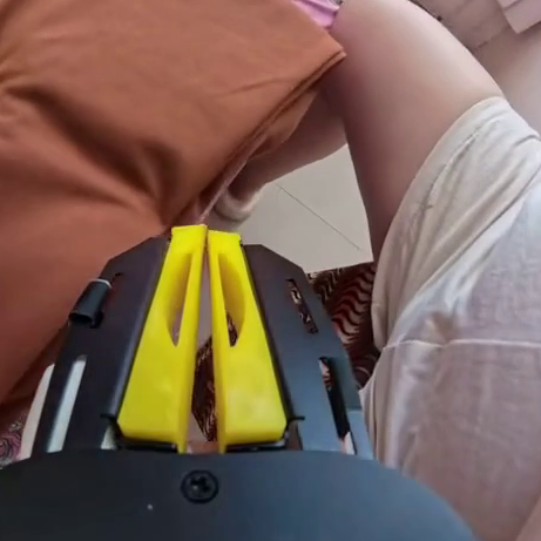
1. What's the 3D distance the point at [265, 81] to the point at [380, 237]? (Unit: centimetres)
24.3 centimeters
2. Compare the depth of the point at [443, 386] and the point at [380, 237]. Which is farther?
the point at [380, 237]
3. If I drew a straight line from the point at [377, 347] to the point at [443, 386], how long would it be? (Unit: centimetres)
18.5 centimeters
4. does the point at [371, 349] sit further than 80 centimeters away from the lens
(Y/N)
N
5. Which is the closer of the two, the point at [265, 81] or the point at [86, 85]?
the point at [86, 85]
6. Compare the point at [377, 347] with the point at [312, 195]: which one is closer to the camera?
the point at [377, 347]
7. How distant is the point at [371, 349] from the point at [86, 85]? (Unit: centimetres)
44.9 centimeters
